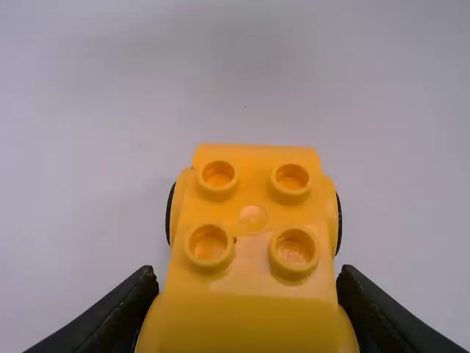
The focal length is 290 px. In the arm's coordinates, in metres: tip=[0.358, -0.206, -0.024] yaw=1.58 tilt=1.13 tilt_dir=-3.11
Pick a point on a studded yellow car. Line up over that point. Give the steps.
Studded yellow car: pixel (253, 251)
Spot straight below the gripper: (242, 283)
Gap right in the picture: about 0.005 m
Gap up in the picture: about -0.006 m (measured in the arm's xy plane; from this camera angle, the point appears above the landing spot)
Picture right, in the arm's axes = (cos(yaw), sin(yaw)) = (cos(1.58), sin(1.58)) = (-0.009, 1.000)
Picture up, in the arm's axes = (-sin(yaw), cos(yaw)) = (-1.000, -0.009)
Move = gap right * picture right + gap up * picture up = 0.005 * (-0.009, 1.000) + (-0.006) * (-1.000, -0.009) = (0.006, 0.005) m
Target = tip + move = (0.358, -0.206) + (0.006, 0.005) = (0.364, -0.201) m
Distance to move = sqrt(0.006^2 + 0.005^2) = 0.008 m
Lined up before the move (within 0.02 m)? 0.008 < 0.02, so yes
